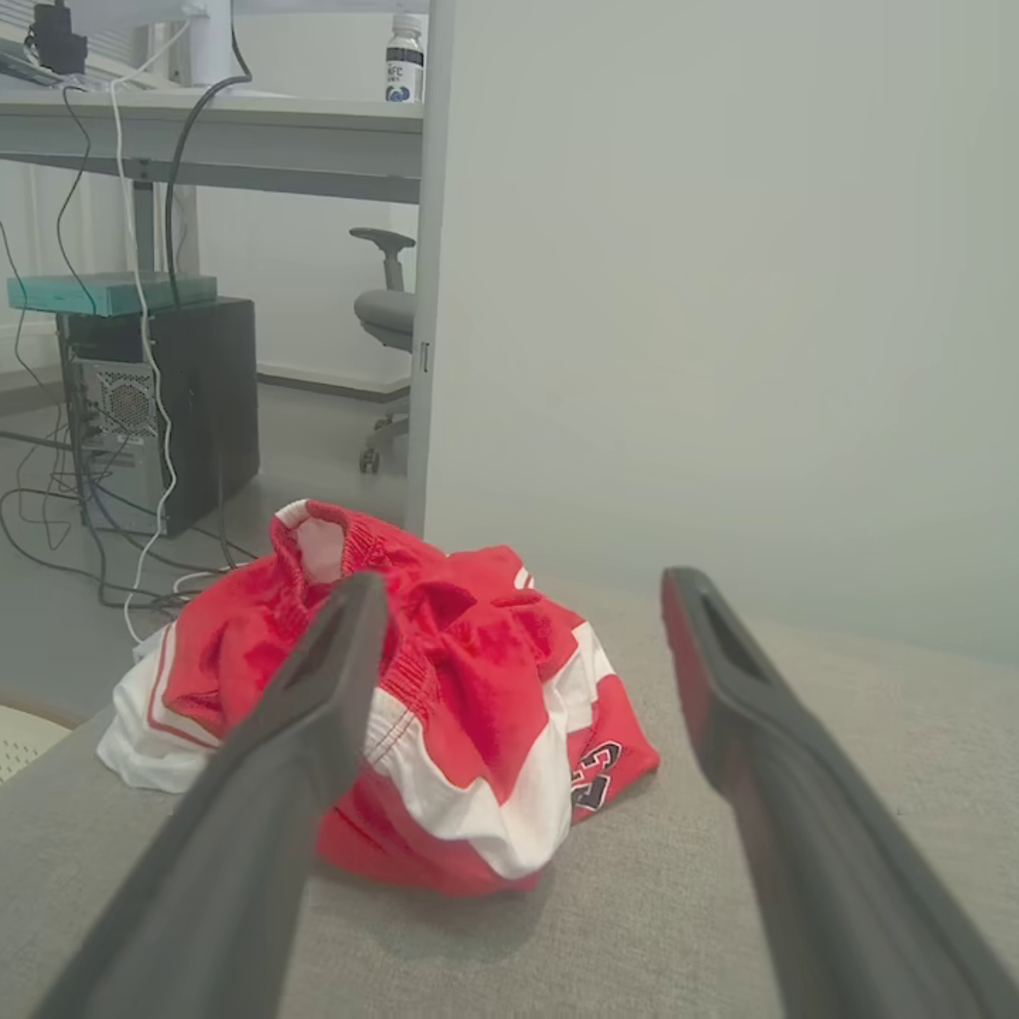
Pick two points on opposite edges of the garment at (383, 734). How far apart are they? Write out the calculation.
Actual size ≈ 14.2 cm
Edges: (333, 862), (454, 555)
Size in the image = √((454 - 333)² + (862 - 555)²) = 330 px
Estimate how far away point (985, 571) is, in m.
0.728
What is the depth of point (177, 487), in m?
1.365
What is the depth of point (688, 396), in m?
0.749
